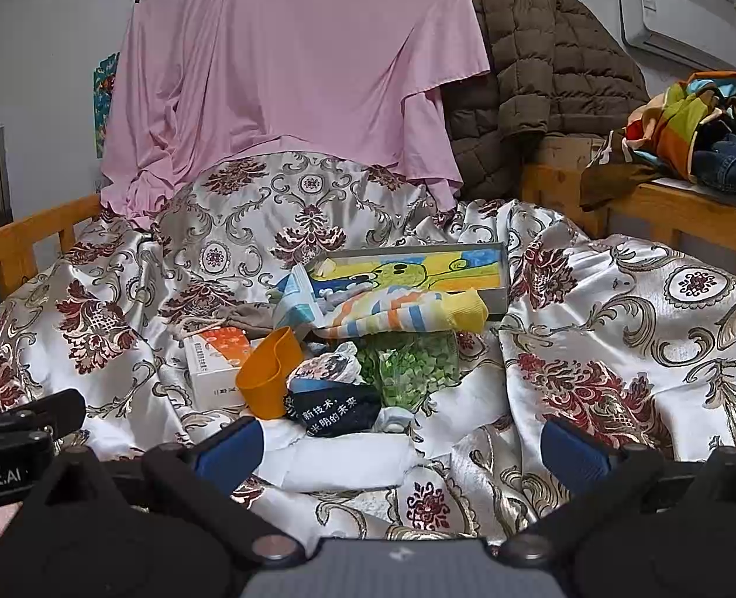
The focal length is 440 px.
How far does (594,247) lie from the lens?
1.928 ft

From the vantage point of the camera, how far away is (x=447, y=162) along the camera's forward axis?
1.034 m

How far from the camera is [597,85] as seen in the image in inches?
35.22

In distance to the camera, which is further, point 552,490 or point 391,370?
point 391,370

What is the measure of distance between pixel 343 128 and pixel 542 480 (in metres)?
1.215

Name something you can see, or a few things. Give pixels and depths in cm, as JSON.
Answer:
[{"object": "white cloth", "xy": [339, 466], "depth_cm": 29.3}, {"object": "orange soft cup sleeve", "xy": [269, 378], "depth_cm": 40.9}, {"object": "green patterned bag", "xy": [415, 366], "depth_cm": 43.8}, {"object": "striped sock", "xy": [403, 313], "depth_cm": 41.9}]

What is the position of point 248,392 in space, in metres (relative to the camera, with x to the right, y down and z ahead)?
(-0.108, 0.083, 0.376)

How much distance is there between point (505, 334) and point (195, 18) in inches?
54.56

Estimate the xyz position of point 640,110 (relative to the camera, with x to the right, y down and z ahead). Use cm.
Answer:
(46.7, -33.8, 59.7)

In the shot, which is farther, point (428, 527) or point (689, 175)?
point (689, 175)

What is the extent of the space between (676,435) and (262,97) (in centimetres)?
132.1

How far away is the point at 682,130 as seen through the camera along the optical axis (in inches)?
19.03

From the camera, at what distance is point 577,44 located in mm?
897

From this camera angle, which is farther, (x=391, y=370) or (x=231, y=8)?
(x=231, y=8)

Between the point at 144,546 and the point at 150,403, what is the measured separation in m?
0.377

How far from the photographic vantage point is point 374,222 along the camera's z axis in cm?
92.0

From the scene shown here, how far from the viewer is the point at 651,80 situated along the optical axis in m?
1.412

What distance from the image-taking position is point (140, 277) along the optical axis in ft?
1.964
